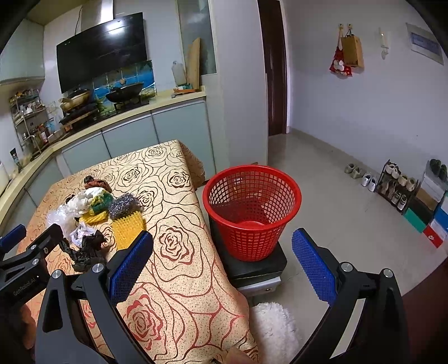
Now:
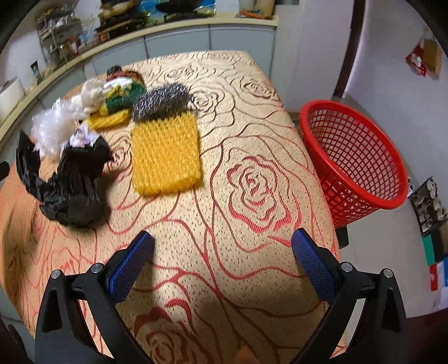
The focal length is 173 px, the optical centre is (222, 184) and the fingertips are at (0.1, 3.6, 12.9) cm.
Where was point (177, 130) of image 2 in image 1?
[132, 222]
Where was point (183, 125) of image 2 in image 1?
[135, 219]
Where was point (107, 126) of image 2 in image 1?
[95, 221]
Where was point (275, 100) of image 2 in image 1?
[187, 187]
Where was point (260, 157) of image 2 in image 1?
[174, 227]
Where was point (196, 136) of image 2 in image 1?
[142, 224]
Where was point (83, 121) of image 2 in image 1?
[79, 218]
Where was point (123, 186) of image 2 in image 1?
[113, 253]
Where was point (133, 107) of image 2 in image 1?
[108, 210]
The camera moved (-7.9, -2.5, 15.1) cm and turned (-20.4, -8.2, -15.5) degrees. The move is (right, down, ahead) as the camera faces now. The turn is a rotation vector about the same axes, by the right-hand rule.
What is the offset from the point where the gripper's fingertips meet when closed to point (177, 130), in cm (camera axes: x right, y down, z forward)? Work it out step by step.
Same point in image 1: (132, 222)
Lens distortion: too large to triangulate
Depth ≈ 14.5 cm
Right of the camera ≈ -4.1 cm
Down from the camera ≈ -4.8 cm
Offset = (right, down, depth) − fingertips = (-4.1, -4.8, 14.5) − (0.1, 3.6, 12.9) = (-4.2, -8.4, 1.6) cm
Between the fingers? no
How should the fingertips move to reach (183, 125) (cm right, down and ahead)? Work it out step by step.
Same point in image 1: (135, 219)
Lens distortion: too large to triangulate
Depth ≈ 14.8 cm
Right of the camera ≈ -3.6 cm
Down from the camera ≈ -5.3 cm
Offset = (right, down, depth) − fingertips = (-3.6, -5.3, 14.8) − (0.1, 3.6, 12.9) = (-3.7, -8.9, 1.9) cm
Between the fingers? no
